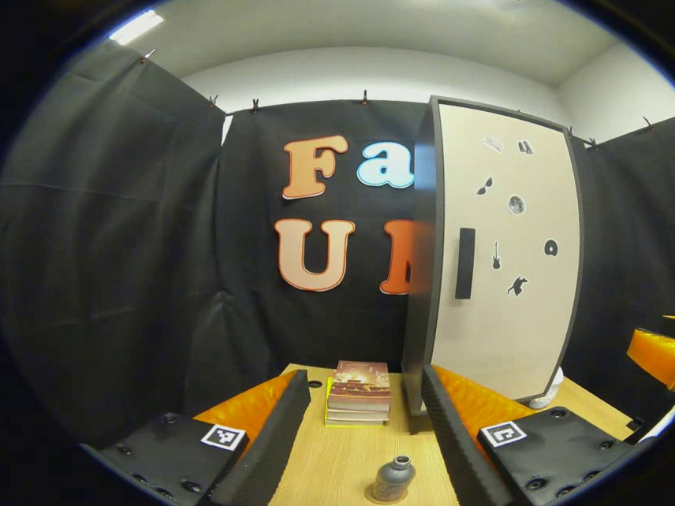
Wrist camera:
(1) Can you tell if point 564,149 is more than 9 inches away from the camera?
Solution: yes
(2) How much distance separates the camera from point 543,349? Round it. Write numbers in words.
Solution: sixteen inches
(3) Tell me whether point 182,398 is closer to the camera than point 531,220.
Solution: no
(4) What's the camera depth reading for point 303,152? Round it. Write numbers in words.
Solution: forty inches
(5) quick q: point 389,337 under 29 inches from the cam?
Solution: no
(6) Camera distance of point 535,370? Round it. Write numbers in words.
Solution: sixteen inches
